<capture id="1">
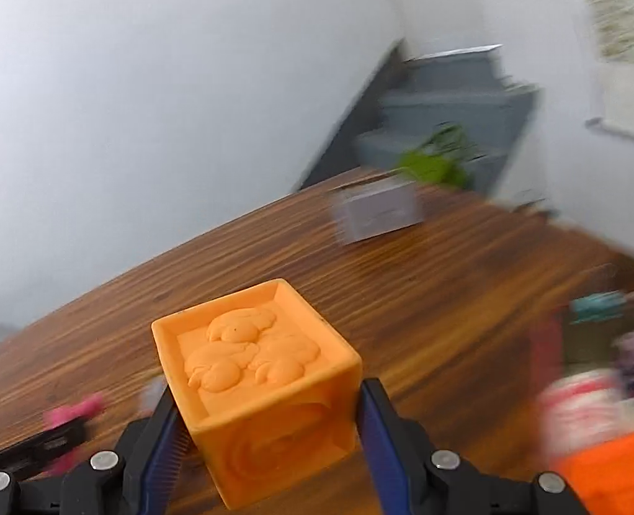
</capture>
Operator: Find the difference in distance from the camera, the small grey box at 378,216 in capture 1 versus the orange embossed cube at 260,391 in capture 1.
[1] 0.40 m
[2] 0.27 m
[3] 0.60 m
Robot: 1
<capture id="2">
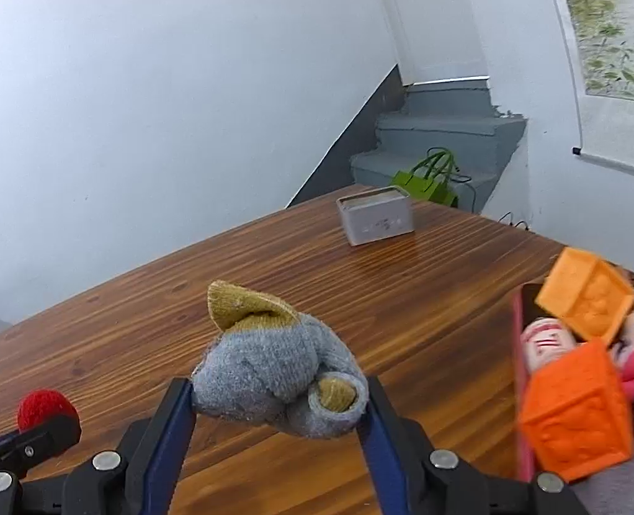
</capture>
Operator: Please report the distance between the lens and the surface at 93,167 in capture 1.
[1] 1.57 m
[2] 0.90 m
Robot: 1
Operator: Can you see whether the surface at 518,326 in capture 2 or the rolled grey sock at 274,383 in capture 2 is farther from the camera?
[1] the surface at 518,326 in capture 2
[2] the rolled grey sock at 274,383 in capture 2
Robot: 1
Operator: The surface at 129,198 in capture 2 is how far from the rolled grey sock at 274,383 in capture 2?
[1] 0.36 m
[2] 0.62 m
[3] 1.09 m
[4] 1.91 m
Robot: 4
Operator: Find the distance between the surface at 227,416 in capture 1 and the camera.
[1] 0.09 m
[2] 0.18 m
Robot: 1
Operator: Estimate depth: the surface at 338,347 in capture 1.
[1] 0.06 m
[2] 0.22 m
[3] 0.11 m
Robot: 3
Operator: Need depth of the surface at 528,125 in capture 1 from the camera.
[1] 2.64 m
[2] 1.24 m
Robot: 2
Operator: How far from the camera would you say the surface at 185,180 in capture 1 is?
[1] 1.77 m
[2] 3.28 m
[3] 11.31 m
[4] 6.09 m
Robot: 1
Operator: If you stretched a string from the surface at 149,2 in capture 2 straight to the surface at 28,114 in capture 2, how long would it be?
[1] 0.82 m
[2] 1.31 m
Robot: 1
